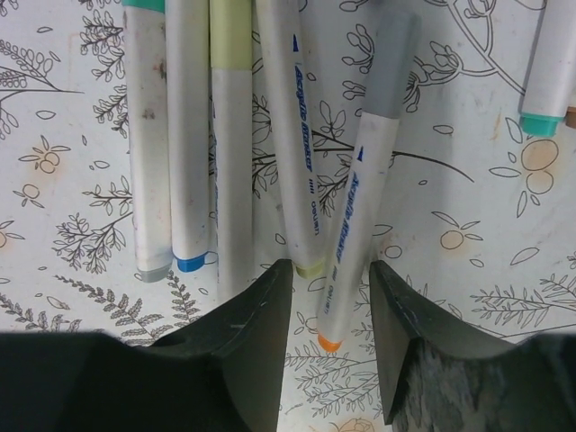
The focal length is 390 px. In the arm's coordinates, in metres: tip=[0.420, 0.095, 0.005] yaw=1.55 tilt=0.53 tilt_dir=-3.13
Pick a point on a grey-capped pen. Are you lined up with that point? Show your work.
Grey-capped pen: pixel (356, 206)
Going straight down, the gripper lands at: (331, 268)
Offset right in the image ~ 0.009 m
Offset up in the image ~ 0.026 m
Image right, in the arm's axes = (cos(yaw), sin(yaw)) = (cos(1.55), sin(1.55)) = (0.021, 1.000)
Image up, in the arm's axes = (-sin(yaw), cos(yaw)) = (-1.000, 0.021)
Move = offset right * image right + offset up * image up = 0.009 * (0.021, 1.000) + 0.026 * (-1.000, 0.021) = (-0.026, 0.010) m
Target = tip + move = (0.420, 0.095) + (-0.026, 0.010) = (0.394, 0.105) m
Distance to move = sqrt((-0.026)**2 + 0.010**2) = 0.028 m
Lined up (within 0.02 m)? 0.028 >= 0.02, so no
